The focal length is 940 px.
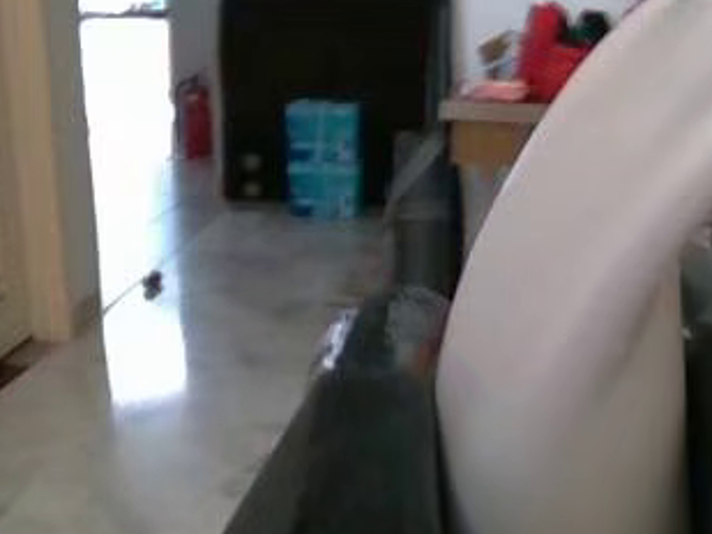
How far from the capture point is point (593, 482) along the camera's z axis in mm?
64

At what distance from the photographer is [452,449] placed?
0.224 ft

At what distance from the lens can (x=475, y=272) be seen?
0.224ft

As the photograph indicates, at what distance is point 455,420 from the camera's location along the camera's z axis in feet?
0.223

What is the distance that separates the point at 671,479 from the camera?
0.217 ft

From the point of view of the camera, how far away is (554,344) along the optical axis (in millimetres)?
61

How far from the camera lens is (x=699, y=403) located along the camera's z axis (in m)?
0.067
